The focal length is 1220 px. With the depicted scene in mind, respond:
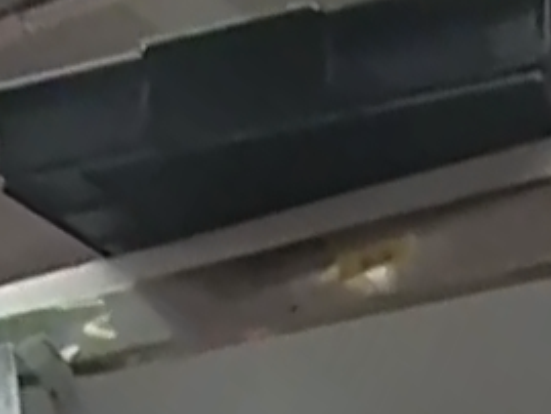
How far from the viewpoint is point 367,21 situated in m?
0.50

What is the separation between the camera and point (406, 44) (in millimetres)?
496

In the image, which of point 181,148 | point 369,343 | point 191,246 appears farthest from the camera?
point 369,343

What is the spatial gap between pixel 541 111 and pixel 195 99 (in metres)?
0.15

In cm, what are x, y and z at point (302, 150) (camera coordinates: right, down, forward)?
(1.2, -2.5, 54.3)

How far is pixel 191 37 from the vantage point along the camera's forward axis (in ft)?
1.71

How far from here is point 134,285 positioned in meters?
0.62

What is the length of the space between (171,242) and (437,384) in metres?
1.55

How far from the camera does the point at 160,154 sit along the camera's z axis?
542mm

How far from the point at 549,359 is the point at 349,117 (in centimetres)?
167.2

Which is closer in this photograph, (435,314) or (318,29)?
(318,29)

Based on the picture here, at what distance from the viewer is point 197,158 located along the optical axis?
0.55m

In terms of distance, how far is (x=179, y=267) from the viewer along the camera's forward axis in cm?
61.4

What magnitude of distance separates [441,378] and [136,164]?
158.7 centimetres

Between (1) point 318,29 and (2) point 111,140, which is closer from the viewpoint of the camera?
(1) point 318,29

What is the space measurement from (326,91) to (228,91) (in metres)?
0.05

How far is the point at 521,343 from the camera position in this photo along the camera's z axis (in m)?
2.08

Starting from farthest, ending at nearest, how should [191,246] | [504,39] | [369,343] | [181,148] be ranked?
[369,343] → [191,246] → [181,148] → [504,39]

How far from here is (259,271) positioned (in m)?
0.61

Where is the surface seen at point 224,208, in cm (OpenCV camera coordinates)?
(-2.5, 0.0, 58.8)

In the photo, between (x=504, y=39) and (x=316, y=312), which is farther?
(x=316, y=312)

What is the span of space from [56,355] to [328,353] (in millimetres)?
1365

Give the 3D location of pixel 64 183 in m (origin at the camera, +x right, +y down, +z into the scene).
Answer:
(-0.101, -0.011, 0.587)
